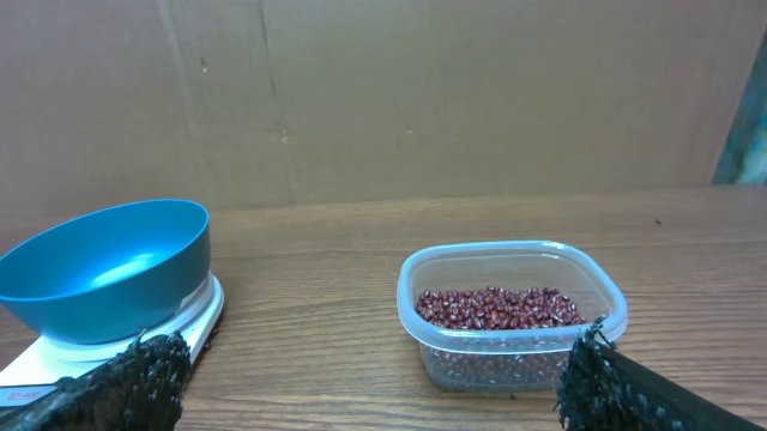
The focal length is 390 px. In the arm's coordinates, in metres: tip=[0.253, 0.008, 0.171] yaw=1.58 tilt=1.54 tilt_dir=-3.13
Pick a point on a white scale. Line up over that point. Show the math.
White scale: at (54, 359)
Spot straight below the gripper: below the image
Gap right in the image ≈ -0.284 m
Gap up in the image ≈ 0.164 m
Image right, in the arm's axes = (cos(yaw), sin(yaw)) = (cos(1.58), sin(1.58)) = (-0.009, 1.000)
Image up, in the arm's axes = (-sin(yaw), cos(yaw)) = (-1.000, -0.009)
Move = gap right × image right + gap up × image up = -0.284 × (-0.009, 1.000) + 0.164 × (-1.000, -0.009) = (-0.161, -0.285) m
New position = tip + move = (0.253, 0.008) + (-0.161, -0.285) = (0.092, -0.277) m
Length of the move = √((-0.161)² + (-0.285)²) = 0.327 m
Lined up before the move (within 0.02 m)? 0.327 ≥ 0.02, so no
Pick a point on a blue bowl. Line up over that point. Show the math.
Blue bowl: at (142, 253)
Spot straight below the gripper: below the image
Gap right in the image ≈ -0.266 m
Gap up in the image ≈ 0.282 m
Image right, in the arm's axes = (cos(yaw), sin(yaw)) = (cos(1.58), sin(1.58)) = (-0.009, 1.000)
Image up, in the arm's axes = (-sin(yaw), cos(yaw)) = (-1.000, -0.009)
Move = gap right × image right + gap up × image up = -0.266 × (-0.009, 1.000) + 0.282 × (-1.000, -0.009) = (-0.280, -0.269) m
New position = tip + move = (0.253, 0.008) + (-0.280, -0.269) = (-0.027, -0.261) m
Length of the move = √((-0.280)² + (-0.269)²) = 0.388 m
Lined up before the move (within 0.02 m)? 0.388 ≥ 0.02, so no
